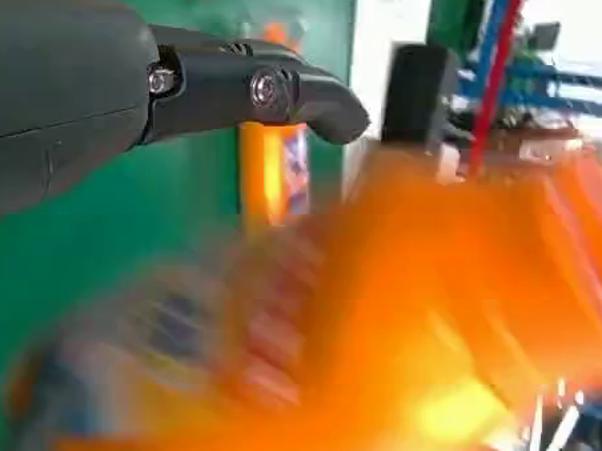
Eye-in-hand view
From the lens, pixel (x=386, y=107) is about 48 inches away.
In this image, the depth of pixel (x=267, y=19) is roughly 25 inches.
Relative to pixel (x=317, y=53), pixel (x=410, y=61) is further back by 16 inches.
